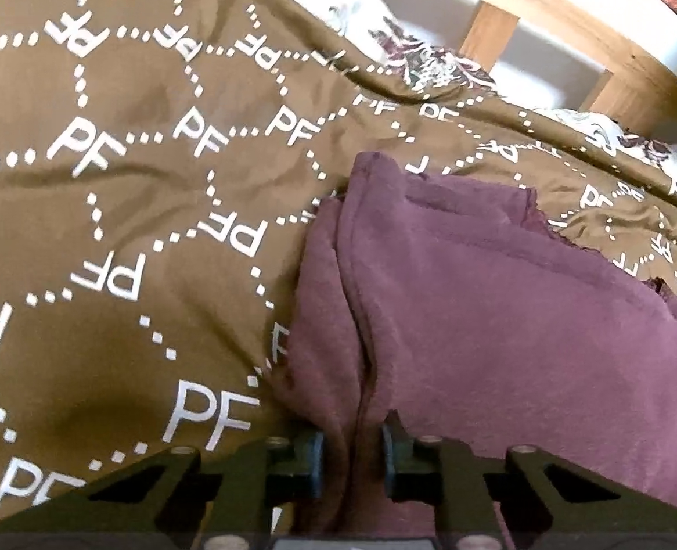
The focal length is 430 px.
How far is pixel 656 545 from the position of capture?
0.043 metres

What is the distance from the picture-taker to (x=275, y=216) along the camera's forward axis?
0.237m

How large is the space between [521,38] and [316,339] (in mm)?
438

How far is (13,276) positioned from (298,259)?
143mm

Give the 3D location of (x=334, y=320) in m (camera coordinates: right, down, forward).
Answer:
(-0.002, 0.020, 0.191)

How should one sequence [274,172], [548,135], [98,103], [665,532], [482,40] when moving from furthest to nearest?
[482,40], [548,135], [274,172], [98,103], [665,532]

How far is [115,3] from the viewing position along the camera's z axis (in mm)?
191

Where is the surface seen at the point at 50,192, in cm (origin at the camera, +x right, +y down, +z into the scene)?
(-13.0, -4.0, 16.1)

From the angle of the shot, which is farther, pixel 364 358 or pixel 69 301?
pixel 364 358

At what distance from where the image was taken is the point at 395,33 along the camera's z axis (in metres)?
0.375

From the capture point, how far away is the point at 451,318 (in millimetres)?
227

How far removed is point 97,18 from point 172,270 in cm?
15.6

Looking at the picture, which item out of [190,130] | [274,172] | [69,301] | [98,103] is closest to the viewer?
[69,301]

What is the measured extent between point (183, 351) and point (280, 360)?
0.045 metres

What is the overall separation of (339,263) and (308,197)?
0.065m

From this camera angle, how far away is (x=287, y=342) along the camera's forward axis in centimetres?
20.0

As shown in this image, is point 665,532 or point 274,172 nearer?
point 665,532

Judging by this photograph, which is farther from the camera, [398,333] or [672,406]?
[672,406]

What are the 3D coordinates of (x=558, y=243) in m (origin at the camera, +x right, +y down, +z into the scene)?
(0.146, -0.024, 0.260)

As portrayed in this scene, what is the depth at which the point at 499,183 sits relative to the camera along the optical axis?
0.283 meters

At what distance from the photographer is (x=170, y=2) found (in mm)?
224

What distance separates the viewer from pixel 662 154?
405 mm

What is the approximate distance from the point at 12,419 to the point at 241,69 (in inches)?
9.78
